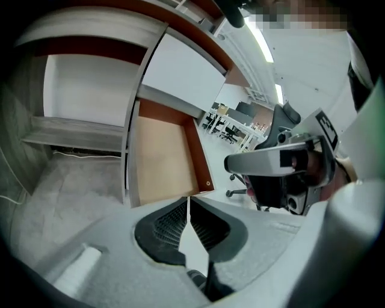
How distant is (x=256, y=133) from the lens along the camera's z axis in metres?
1.766

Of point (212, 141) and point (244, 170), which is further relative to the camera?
point (212, 141)

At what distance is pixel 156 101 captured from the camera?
0.206 metres

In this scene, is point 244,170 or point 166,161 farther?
point 166,161

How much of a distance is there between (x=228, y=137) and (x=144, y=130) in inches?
144.69

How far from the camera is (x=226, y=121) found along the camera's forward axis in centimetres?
272.4

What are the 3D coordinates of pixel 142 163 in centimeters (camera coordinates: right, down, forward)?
(-11.4, 2.6, 19.2)

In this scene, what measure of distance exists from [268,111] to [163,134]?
18.125ft

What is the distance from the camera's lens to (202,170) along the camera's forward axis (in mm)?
250

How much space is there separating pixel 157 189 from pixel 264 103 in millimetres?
5860

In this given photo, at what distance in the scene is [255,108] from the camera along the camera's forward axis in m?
1.876

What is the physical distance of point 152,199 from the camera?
0.566 ft

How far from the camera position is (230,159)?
4.06 inches

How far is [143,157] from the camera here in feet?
0.657

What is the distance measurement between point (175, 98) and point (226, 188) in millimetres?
1023

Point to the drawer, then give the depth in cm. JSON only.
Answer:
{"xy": [161, 157], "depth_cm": 22.7}

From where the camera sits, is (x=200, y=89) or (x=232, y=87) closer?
(x=200, y=89)

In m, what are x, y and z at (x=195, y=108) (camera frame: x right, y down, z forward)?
(0.011, -0.133, 0.262)
